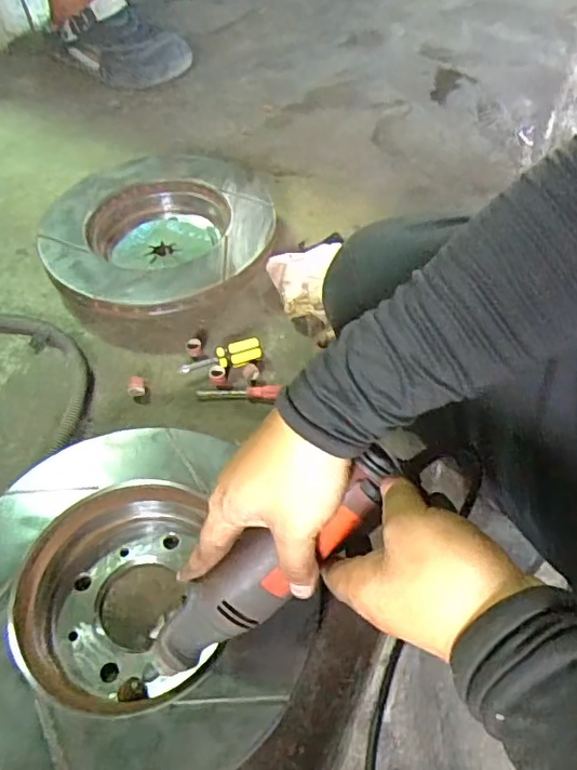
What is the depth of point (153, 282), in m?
0.65
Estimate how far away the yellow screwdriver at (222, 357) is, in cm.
58.1
